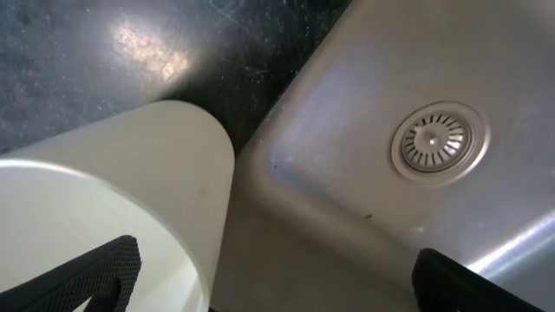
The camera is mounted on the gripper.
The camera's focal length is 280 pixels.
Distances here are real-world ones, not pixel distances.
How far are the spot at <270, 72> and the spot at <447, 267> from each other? about 10.9 cm
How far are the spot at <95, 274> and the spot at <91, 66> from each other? about 11.3 cm
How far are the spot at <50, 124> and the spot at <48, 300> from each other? about 13.7 cm
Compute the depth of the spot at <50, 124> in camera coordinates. about 15.9 cm
